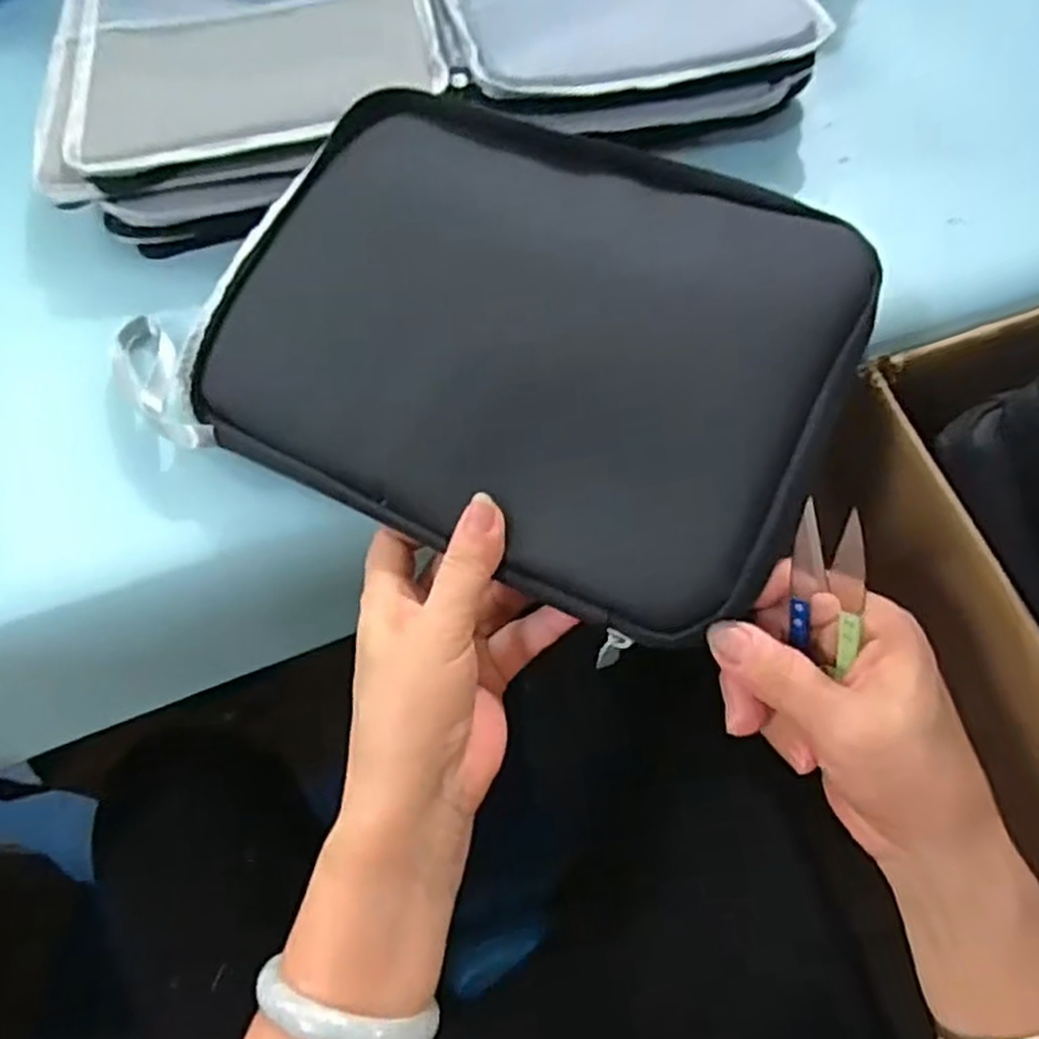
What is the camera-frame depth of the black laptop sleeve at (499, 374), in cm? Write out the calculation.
Edges: (255, 236), (819, 461)
Physical span across the view ≈ 27.4 cm
Span in pixels = √((819 - 255)² + (461 - 236)²) = 607 px
Focal length ≈ 780 px
Distance = focal length × physical span / span in pixels = 780 × 27.4 / 607 = 35.2 cm
